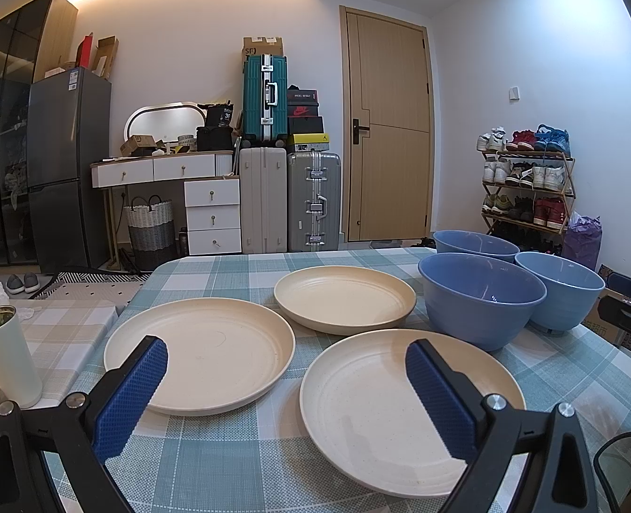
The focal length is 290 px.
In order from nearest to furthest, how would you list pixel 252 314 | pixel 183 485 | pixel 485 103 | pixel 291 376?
pixel 183 485, pixel 291 376, pixel 252 314, pixel 485 103

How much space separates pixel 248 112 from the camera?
1999 mm

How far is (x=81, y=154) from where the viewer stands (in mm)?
1602

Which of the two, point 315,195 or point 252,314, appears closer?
point 252,314

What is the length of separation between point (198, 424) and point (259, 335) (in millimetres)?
160

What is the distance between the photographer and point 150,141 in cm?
193.1

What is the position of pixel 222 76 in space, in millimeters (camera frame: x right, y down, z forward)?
(-809, -1647, 2161)

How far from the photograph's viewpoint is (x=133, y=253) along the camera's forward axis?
80.80 inches

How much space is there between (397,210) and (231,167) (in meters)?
1.900

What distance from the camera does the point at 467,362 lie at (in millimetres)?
294

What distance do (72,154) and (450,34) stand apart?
3962 mm

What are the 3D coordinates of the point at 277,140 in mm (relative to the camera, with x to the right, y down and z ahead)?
(-283, -909, 2123)

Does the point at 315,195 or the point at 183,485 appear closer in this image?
the point at 183,485

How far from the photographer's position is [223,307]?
412 mm

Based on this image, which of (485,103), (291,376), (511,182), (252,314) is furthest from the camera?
(485,103)

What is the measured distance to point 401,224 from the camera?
10.508ft

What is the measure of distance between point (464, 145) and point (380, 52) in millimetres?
1339

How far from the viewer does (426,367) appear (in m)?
0.092

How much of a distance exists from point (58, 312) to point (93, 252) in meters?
1.839

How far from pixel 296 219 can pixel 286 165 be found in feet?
1.411

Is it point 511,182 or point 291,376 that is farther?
point 511,182

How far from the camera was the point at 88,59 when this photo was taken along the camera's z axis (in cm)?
154.0

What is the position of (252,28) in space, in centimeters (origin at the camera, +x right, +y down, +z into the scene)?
(-53.6, -217.5, 207.5)
